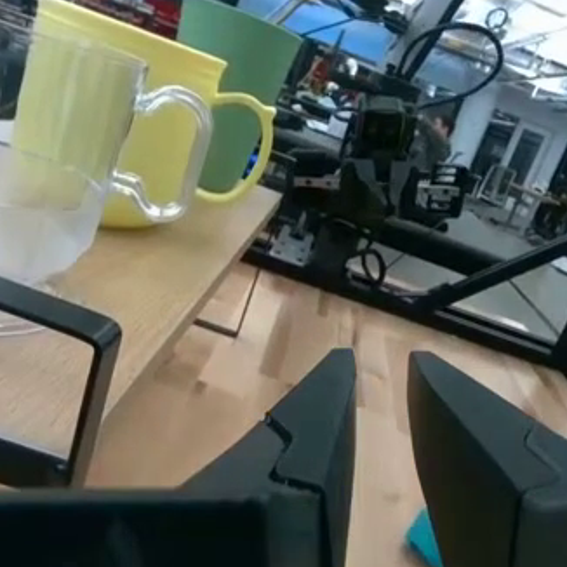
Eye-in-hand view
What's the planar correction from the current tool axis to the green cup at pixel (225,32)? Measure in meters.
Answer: left 0.087 meters, up 0.082 meters
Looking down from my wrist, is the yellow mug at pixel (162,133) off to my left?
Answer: yes
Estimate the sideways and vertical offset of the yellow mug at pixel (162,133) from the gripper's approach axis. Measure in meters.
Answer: left 0.090 meters, up 0.028 meters
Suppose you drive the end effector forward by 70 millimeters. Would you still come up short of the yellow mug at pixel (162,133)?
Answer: yes
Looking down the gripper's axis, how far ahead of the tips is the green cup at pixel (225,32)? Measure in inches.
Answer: 13.3 inches
